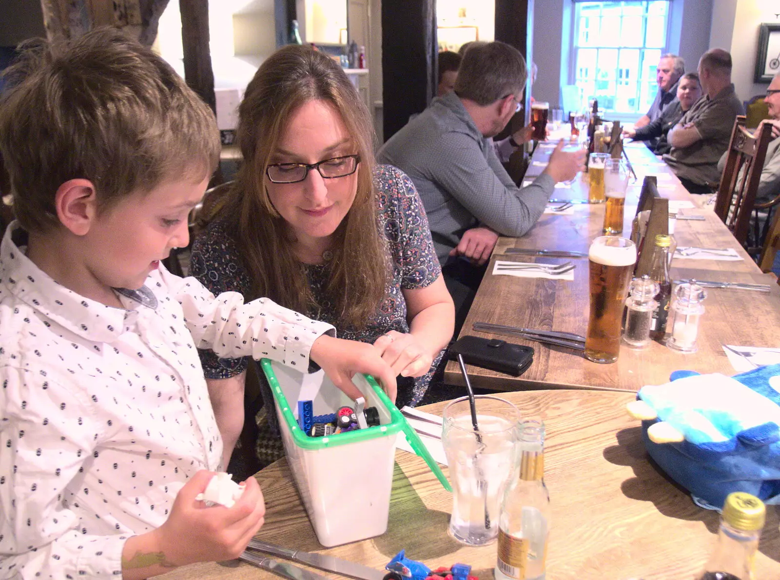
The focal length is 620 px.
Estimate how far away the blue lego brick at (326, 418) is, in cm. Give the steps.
Edges: (313, 420), (336, 417)
Physical span ≈ 3.8 cm
Span in the image = √((336 − 313)² + (420 − 417)²) = 23 px
Depth = focal length × physical span / span in the image = 620 × 3.8 / 23 = 102.4 cm
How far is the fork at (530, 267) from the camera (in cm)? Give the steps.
Edges: (495, 267), (574, 268)
Physical span ≈ 25.9 cm
Span in the image = √((574 − 495)² + (268 − 267)²) = 79 px
Depth = focal length × physical span / span in the image = 620 × 25.9 / 79 = 203.3 cm
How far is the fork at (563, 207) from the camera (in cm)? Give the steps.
Edges: (550, 207), (572, 206)
Physical span ≈ 10.9 cm
Span in the image = √((572 − 550)² + (207 − 206)²) = 22 px
Depth = focal length × physical span / span in the image = 620 × 10.9 / 22 = 307.2 cm
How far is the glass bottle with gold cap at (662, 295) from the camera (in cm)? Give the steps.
Edges: (661, 234), (660, 340)
Physical span ≈ 25.2 cm
Span in the image = √((661 − 660)² + (340 − 234)²) = 106 px
Depth = focal length × physical span / span in the image = 620 × 25.2 / 106 = 147.4 cm
